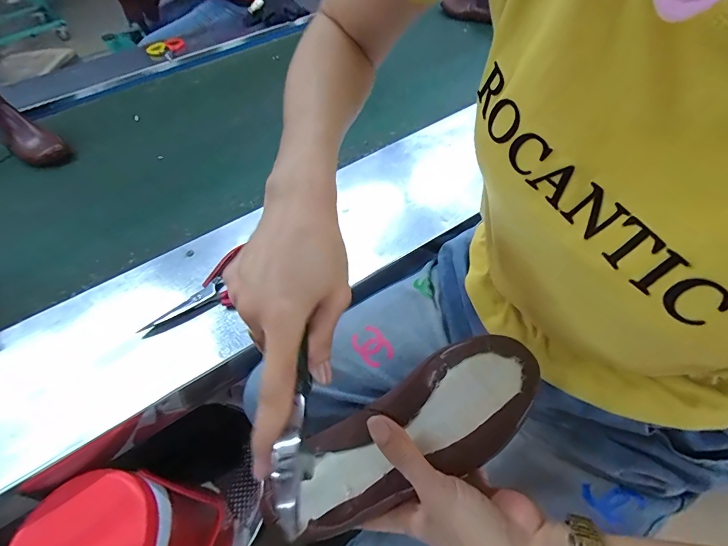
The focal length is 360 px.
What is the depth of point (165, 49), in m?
1.114
